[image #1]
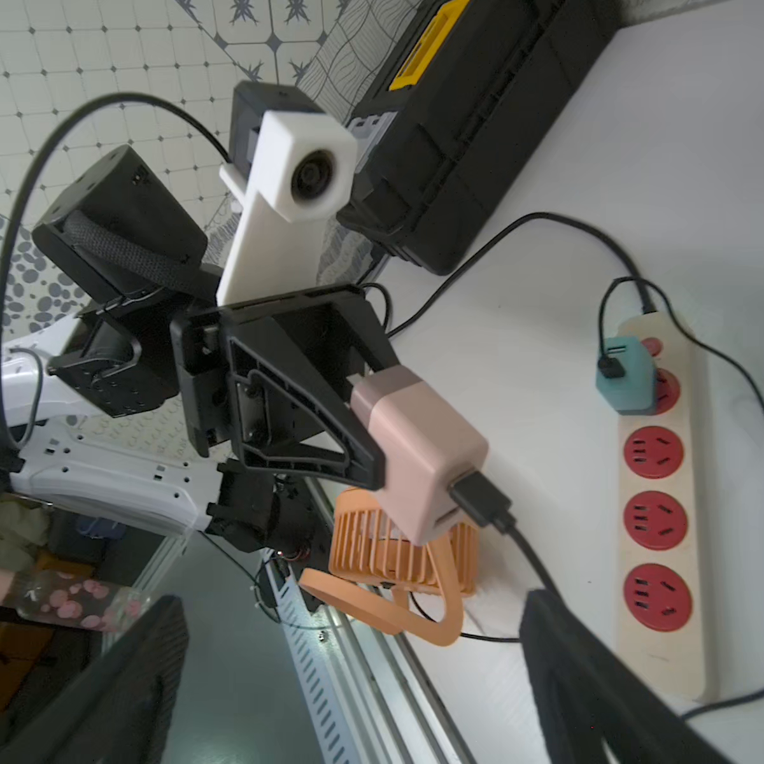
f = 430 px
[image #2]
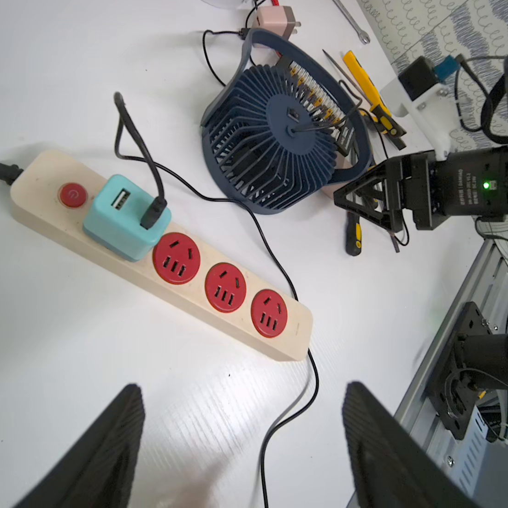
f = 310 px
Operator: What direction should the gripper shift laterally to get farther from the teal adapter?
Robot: Right
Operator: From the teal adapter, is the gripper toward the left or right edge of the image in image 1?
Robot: Left
